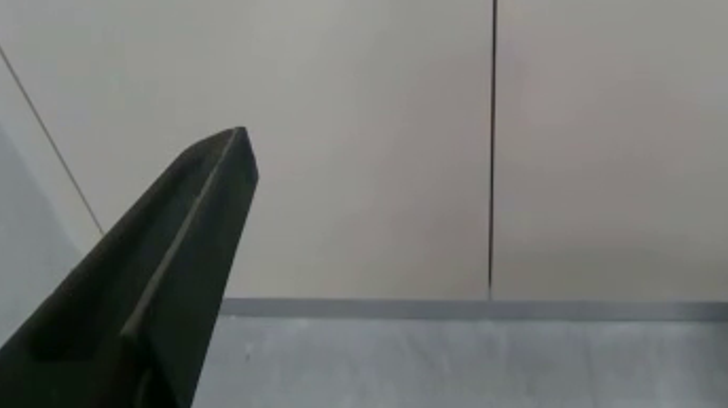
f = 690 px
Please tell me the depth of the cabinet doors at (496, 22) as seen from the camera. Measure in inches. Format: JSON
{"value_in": 19.7}
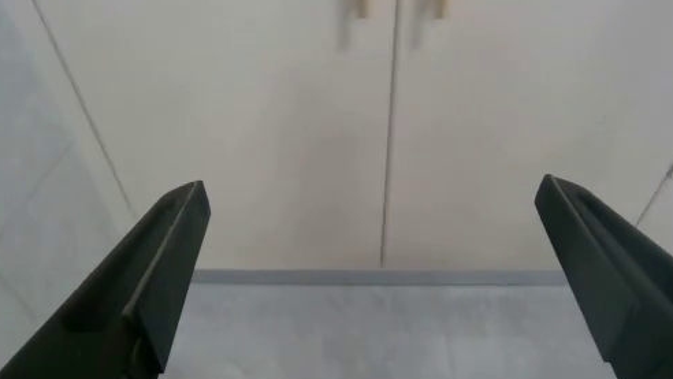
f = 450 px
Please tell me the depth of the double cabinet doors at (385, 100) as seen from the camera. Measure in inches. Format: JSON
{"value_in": 21.7}
